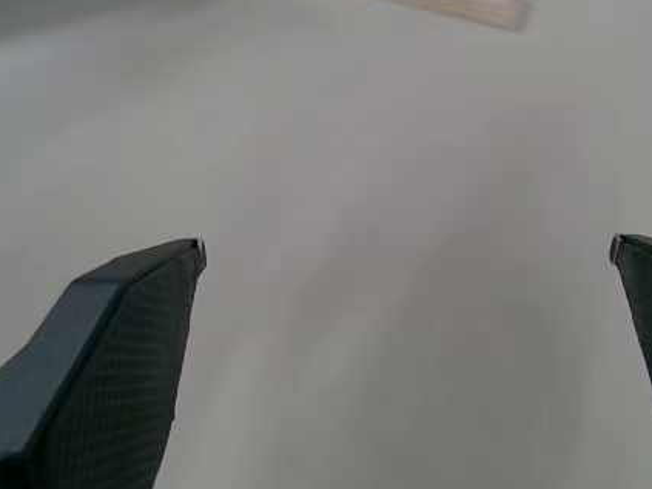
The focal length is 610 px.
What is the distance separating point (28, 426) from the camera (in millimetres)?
60

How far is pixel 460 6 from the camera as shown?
40.9 cm

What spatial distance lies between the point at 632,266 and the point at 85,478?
0.269 ft

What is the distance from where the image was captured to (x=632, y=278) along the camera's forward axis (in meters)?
0.095

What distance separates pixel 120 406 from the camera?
0.073 meters

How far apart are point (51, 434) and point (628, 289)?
0.085 metres

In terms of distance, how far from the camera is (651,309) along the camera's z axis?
0.089 metres

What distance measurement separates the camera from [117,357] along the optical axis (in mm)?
72

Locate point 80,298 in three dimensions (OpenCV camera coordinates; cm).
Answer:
(-2.9, 0.6, 7.5)

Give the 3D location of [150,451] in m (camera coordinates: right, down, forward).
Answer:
(-0.022, 0.026, 0.082)

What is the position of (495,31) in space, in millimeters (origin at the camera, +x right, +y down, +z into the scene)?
(112, -141, 386)

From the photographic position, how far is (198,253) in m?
0.105

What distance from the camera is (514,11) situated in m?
0.410

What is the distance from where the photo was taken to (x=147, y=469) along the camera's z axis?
8.1cm
